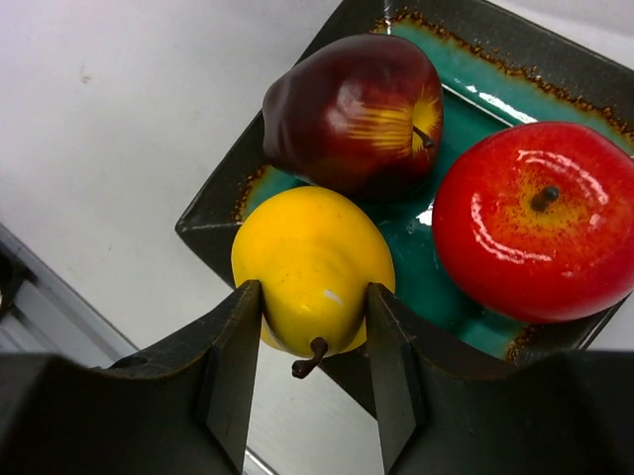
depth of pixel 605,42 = 19.9 cm
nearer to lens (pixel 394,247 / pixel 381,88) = Pixel 381,88
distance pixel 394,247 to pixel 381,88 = 8.6 cm
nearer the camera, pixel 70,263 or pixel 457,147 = Pixel 457,147
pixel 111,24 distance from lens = 30.6 cm
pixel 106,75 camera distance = 29.8 cm
